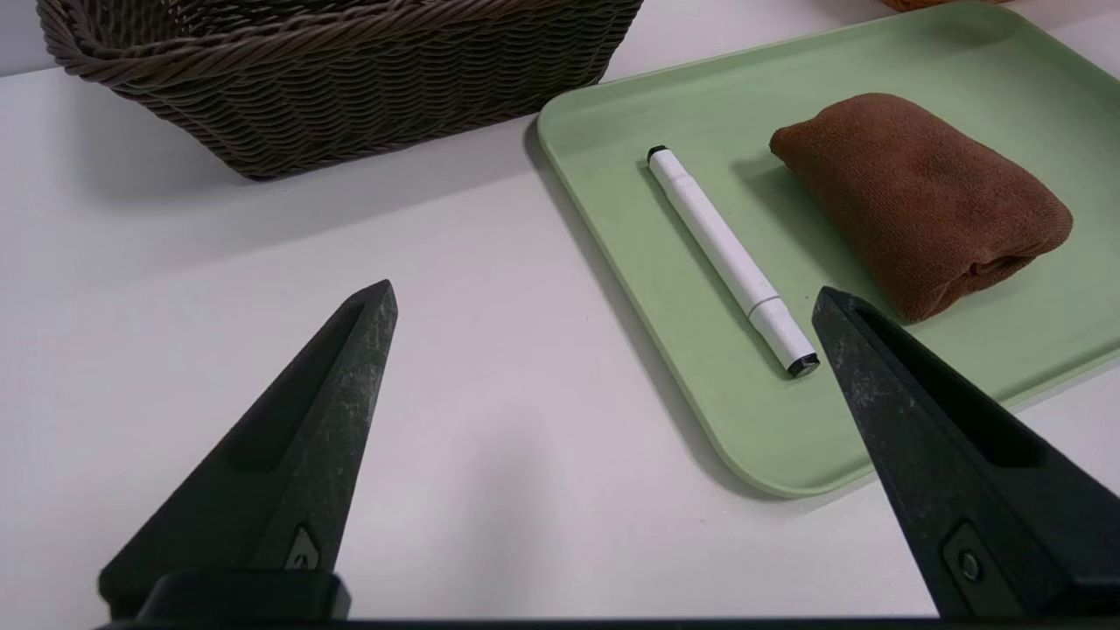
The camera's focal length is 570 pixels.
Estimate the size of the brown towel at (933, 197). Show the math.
True size: about 11.7 cm
Edge pixels: (855, 97), (999, 281)
Size in pixels = sqrt((999 - 855)^2 + (281 - 97)^2) = 234 px
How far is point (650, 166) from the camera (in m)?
0.323
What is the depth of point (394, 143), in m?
0.333
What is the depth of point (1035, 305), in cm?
28.3
